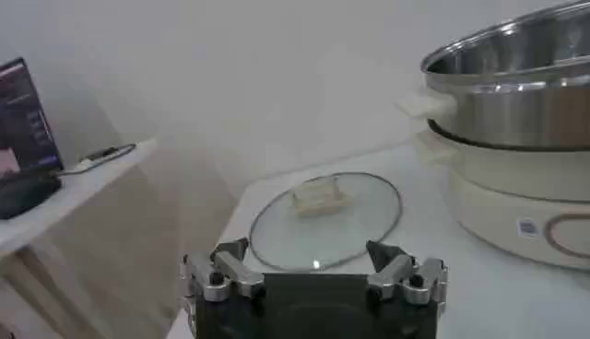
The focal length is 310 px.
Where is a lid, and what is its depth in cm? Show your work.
Pixel: (314, 227)
Endpoints: (254, 255), (395, 189)
Size in the image = √((395 − 254)² + (255 − 189)²) = 156 px
True size ≈ 28.4 cm
Depth = focal length × true size / size in the image = 310 × 28.4 / 156 = 56.4 cm
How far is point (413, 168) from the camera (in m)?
0.607
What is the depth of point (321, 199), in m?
0.556
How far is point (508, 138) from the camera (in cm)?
27.9
